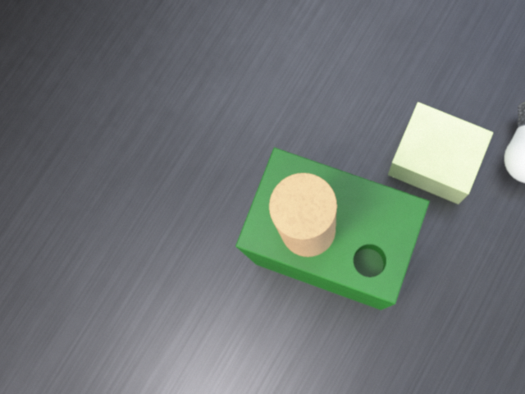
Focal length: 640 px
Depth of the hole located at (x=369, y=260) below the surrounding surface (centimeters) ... 1.7 centimetres
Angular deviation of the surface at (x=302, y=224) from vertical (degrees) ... 90 degrees
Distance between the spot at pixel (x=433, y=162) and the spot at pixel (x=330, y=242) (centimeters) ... 9.6 centimetres
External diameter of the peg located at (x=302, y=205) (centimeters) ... 2.3 centimetres
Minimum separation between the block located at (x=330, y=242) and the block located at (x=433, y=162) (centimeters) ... 2.4 centimetres
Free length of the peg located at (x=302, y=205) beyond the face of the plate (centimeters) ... 5.3 centimetres
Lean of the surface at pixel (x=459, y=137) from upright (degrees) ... 90 degrees
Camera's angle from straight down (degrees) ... 13 degrees
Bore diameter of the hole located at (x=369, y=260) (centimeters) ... 1.4 centimetres
